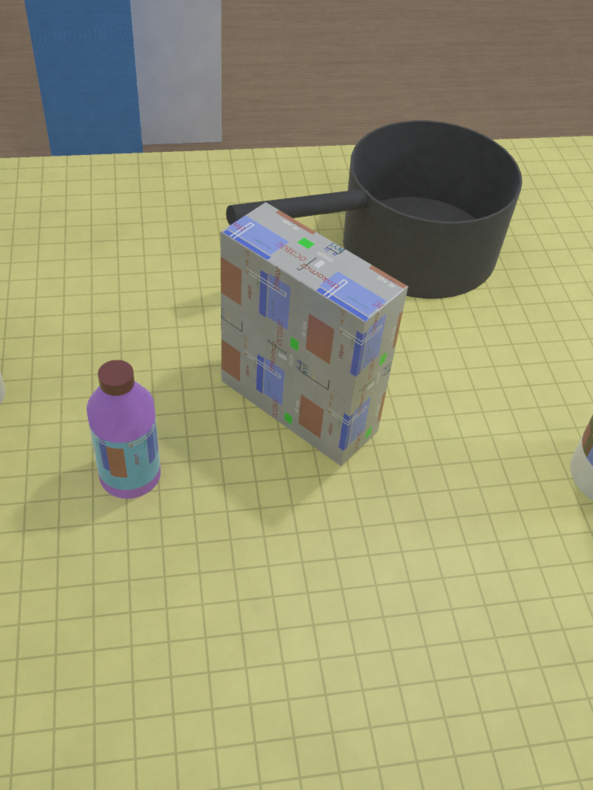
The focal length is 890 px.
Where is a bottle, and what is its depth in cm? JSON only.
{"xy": [123, 432], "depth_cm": 77.3}
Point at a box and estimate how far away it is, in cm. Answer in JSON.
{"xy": [306, 330], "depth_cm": 79.5}
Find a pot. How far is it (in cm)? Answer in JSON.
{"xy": [424, 188], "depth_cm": 116.6}
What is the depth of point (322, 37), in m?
2.86
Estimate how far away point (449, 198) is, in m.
1.17
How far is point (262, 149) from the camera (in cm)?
123.4
